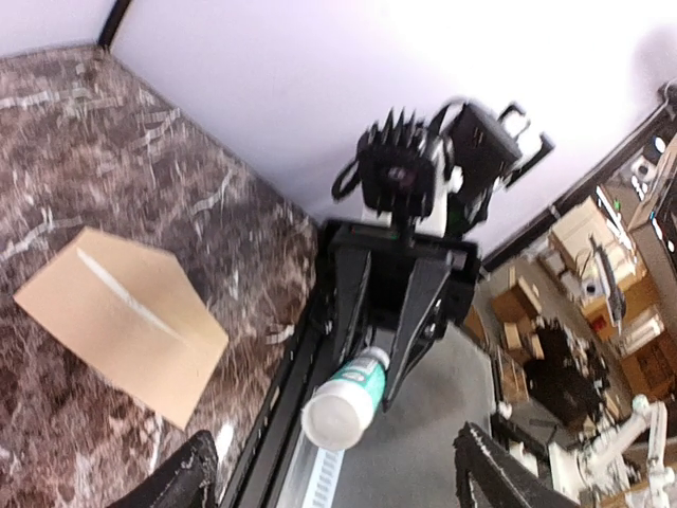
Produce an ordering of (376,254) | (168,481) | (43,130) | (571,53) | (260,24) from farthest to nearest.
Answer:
(260,24)
(571,53)
(43,130)
(376,254)
(168,481)

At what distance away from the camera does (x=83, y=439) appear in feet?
0.793

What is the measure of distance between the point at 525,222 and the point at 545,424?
3086 millimetres

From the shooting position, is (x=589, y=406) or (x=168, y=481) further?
(x=589, y=406)

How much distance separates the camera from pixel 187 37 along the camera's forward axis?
2.089 feet

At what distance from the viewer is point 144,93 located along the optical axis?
0.607 metres

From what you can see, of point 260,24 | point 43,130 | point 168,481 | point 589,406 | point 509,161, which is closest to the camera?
point 168,481

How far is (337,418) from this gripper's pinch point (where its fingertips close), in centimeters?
2.0

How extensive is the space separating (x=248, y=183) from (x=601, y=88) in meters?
0.710

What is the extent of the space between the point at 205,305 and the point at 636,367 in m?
5.795

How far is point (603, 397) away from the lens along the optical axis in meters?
2.787

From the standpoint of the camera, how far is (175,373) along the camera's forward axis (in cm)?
34.5

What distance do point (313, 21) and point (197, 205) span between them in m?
0.402

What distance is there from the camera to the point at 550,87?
1.768 ft

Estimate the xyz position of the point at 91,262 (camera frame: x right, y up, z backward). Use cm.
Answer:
(-26.9, -0.9, -35.0)

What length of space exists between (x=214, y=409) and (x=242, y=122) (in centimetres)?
57.5

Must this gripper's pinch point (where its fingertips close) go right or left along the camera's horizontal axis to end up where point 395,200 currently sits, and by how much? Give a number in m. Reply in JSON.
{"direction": "right", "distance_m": 0.030}

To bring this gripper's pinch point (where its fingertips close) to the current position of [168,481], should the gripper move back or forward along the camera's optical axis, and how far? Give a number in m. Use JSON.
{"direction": "back", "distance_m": 0.029}

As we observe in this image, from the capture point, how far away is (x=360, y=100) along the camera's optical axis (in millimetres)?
641

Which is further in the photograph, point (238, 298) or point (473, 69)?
point (473, 69)

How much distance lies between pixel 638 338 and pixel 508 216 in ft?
16.793

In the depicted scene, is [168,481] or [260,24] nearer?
[168,481]

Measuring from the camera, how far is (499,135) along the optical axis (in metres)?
0.218

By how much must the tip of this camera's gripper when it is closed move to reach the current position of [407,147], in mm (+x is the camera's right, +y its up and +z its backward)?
(30, 98, -51)

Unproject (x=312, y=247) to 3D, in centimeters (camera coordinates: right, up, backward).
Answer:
(-3.1, 1.5, -66.5)

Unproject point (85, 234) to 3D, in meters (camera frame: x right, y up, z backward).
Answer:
(-0.290, 0.025, -0.364)

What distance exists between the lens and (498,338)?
3.102 m
